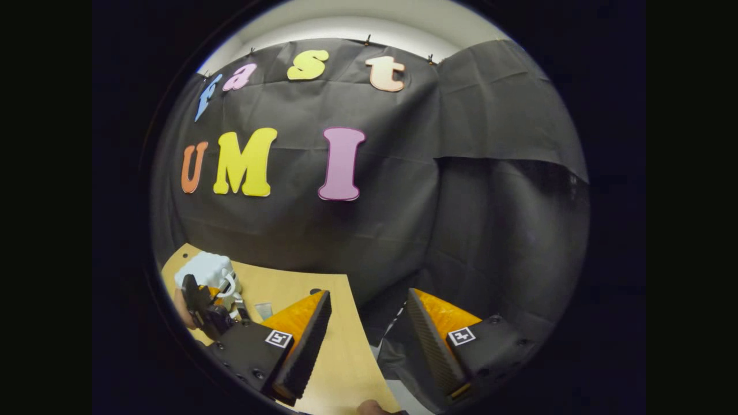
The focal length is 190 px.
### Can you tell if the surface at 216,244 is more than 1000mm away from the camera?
no

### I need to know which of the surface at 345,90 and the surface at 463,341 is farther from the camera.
the surface at 345,90

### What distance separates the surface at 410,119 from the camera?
773mm

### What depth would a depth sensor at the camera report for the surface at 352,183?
768mm

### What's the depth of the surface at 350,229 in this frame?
830mm

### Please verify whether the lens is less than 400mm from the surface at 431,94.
no

